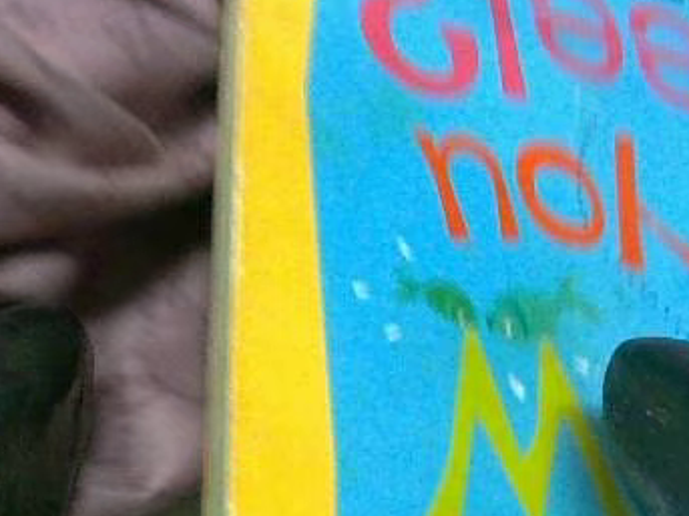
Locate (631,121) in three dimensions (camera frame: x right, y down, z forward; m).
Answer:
(0.051, -0.024, 0.150)

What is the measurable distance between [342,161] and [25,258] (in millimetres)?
46

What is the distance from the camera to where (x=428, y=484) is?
0.10m

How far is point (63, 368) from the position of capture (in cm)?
8.4

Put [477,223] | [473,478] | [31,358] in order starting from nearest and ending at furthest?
[31,358] → [473,478] → [477,223]

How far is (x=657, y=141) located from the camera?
15.0 centimetres

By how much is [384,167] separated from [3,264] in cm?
5.5

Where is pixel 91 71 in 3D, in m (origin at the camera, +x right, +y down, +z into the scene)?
(-0.031, -0.023, 0.100)

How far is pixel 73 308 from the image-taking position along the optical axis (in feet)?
0.33

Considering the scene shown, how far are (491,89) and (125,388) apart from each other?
0.251 feet

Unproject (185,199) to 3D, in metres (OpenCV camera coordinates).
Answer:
(-0.022, -0.008, 0.110)

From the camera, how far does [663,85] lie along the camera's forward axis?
16.0 centimetres

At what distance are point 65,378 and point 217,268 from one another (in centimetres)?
2.7

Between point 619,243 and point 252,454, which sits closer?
point 252,454

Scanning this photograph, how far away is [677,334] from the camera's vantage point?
0.13 m

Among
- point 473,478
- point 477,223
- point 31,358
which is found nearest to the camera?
point 31,358

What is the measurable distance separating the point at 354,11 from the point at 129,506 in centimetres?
8.3

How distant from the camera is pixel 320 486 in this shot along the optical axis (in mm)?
94

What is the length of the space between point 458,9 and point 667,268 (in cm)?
5.6

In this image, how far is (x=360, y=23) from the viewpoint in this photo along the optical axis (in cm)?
13.2

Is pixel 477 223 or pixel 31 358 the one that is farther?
pixel 477 223

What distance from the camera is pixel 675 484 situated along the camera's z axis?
0.09 metres
